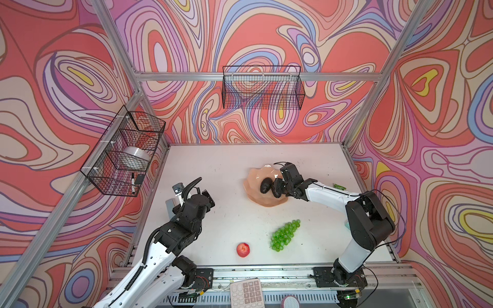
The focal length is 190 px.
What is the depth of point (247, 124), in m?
1.17
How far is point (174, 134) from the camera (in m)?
1.20
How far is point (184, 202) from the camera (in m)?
0.55
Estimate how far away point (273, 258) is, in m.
0.80
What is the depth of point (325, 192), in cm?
60.3
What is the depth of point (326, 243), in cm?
84.6
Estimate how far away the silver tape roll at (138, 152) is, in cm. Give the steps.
True size: about 10.7 cm
Endpoints: (125, 147), (151, 157)
Apparent size = sqrt((151 - 125)^2 + (157 - 147)^2) = 28 px
Depth = focal length * true size / apparent size = 190 * 10.7 / 28 = 72.6 cm
